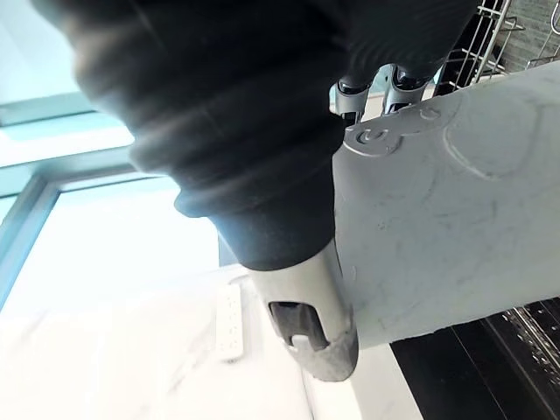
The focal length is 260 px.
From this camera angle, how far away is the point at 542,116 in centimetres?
9.3

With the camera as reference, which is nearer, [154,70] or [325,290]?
[154,70]

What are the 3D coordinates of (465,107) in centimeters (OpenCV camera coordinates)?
(6.9, -4.1, 9.5)

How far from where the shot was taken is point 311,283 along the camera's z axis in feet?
0.240

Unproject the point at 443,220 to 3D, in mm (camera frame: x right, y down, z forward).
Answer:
(57, -1, 88)

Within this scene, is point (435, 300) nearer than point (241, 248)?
No

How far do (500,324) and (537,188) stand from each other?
35.6cm

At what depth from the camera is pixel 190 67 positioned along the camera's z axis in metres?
0.043

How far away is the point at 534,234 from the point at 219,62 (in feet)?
0.353

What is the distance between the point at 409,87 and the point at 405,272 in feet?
0.242

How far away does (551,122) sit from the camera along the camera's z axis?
92 mm

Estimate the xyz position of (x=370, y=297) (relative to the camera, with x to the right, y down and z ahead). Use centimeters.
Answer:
(3.3, 2.6, 9.1)

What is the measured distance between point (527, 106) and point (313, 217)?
0.321 ft

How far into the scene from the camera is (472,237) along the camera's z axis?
8.8cm

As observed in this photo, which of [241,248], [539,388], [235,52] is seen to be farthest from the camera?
[539,388]

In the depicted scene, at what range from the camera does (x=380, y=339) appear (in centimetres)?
9.6

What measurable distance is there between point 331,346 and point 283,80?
7.6cm

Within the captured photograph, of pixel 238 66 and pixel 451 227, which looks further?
pixel 451 227

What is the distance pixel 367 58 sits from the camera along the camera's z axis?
0.238 ft

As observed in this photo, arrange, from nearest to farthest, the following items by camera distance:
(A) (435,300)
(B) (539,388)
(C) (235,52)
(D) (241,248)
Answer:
(C) (235,52) → (D) (241,248) → (A) (435,300) → (B) (539,388)

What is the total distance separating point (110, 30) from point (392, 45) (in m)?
0.066

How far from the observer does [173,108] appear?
4.7 cm

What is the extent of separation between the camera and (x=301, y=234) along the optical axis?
65 millimetres
